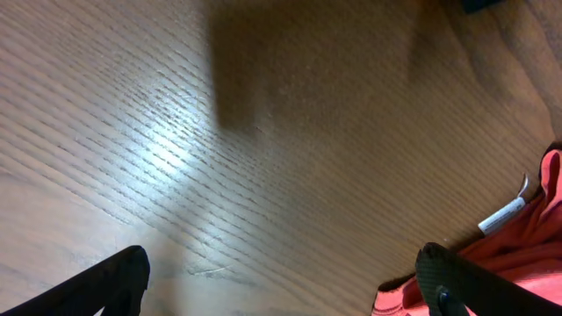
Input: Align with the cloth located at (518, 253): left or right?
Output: Right
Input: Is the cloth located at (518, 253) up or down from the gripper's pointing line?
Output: Down
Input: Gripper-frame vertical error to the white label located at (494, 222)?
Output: Down by 5.0 centimetres
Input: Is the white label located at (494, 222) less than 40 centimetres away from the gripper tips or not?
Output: Yes
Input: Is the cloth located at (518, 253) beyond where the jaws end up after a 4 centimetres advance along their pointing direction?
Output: Yes
